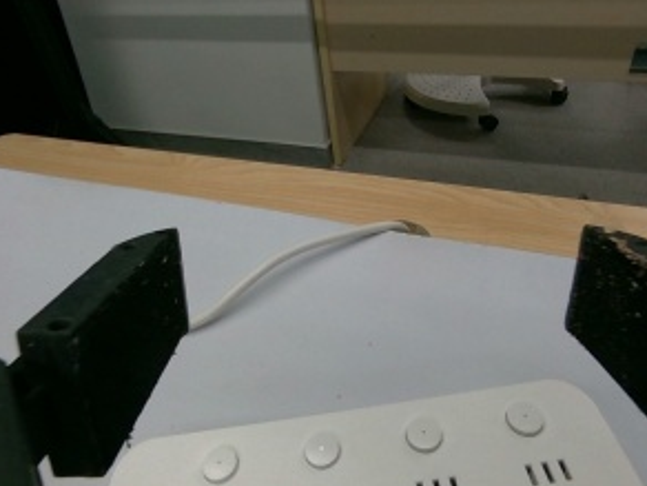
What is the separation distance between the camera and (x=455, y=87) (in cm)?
182.9

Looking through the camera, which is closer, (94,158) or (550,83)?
(94,158)

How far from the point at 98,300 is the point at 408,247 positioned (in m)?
0.279

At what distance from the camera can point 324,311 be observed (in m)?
0.300

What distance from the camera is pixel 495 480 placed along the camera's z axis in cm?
17.9

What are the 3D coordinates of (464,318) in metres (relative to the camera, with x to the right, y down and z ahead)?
(0.083, 0.044, 0.282)

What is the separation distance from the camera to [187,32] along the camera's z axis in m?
1.459

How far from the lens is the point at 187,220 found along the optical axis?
403 millimetres

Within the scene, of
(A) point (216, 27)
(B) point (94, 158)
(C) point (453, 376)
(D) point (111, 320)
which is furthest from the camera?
(A) point (216, 27)

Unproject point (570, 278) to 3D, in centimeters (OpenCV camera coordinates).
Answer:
(15.5, 2.2, 29.7)

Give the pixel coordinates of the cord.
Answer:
[306, 247]

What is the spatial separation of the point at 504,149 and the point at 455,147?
0.159 m

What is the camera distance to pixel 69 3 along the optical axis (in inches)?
59.82

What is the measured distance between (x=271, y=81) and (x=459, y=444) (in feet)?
4.626

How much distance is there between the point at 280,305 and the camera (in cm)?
31.0

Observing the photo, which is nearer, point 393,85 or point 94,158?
point 94,158

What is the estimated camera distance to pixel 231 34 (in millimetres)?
1418

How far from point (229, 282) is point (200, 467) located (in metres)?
0.151
